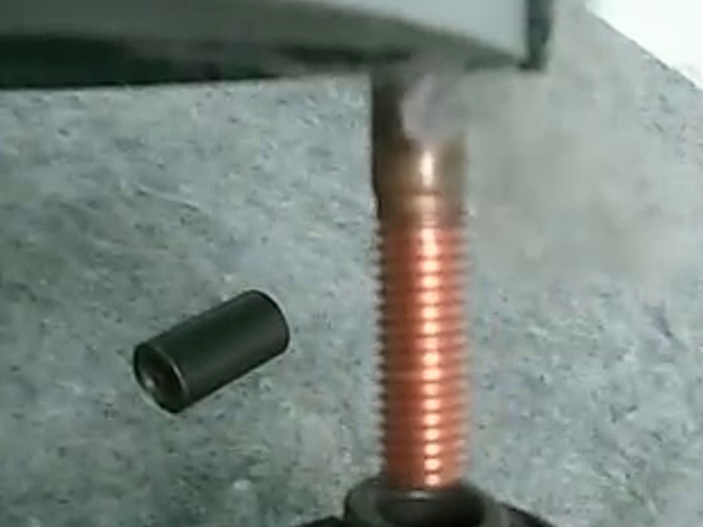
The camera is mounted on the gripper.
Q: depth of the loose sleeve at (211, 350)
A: 24.1 centimeters.
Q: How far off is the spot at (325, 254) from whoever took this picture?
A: 29.7 centimeters.
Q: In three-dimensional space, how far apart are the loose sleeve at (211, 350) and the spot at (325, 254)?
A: 6.5 centimeters.
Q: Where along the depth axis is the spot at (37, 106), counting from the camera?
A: 30.6 centimeters.
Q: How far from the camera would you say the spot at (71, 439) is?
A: 22.8 centimeters.
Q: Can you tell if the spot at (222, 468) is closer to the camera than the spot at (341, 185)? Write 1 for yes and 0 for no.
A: 1
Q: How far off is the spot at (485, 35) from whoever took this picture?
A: 8.5 centimeters.
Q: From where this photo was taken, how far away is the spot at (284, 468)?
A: 23.8 centimeters.
